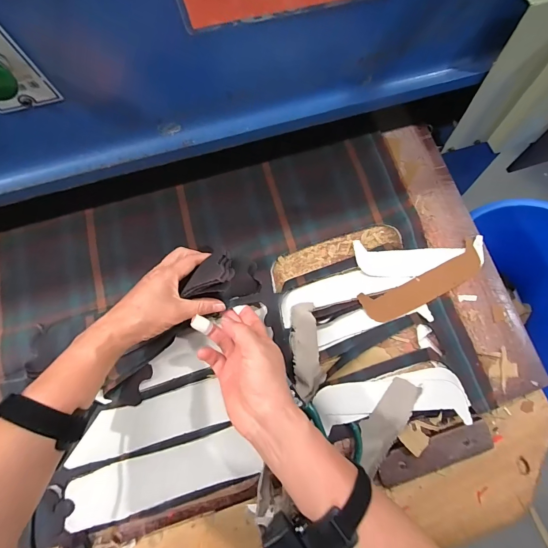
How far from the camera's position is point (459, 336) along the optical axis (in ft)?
1.418

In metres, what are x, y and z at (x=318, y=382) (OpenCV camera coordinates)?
(0.060, 0.138, 0.432)

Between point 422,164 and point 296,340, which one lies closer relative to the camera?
point 296,340

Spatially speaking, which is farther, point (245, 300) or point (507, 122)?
point (507, 122)

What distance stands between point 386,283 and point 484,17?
0.339 metres

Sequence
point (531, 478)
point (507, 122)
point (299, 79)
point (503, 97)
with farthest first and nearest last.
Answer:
point (507, 122)
point (503, 97)
point (531, 478)
point (299, 79)

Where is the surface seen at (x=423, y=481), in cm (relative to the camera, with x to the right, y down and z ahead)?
(19.9, 27.3, 43.3)

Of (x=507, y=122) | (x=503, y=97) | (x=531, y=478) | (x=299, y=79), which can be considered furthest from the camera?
(x=507, y=122)

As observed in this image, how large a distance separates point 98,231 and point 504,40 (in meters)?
0.594

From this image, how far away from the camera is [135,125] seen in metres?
0.404

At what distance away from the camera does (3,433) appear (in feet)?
1.020

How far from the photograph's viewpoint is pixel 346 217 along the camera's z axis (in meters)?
0.487

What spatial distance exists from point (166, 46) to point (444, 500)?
616 mm

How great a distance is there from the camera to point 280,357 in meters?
0.372

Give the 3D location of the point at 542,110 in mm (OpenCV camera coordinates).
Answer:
(437, -267, 486)

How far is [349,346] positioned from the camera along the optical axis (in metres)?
0.440

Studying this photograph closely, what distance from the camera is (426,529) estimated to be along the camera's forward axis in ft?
1.372

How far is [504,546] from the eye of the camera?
1.283m

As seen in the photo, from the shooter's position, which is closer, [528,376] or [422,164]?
[528,376]

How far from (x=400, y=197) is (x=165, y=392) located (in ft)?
1.397

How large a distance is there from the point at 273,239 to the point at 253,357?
19.6cm

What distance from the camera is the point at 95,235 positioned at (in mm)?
512

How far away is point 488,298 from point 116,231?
54.9 centimetres
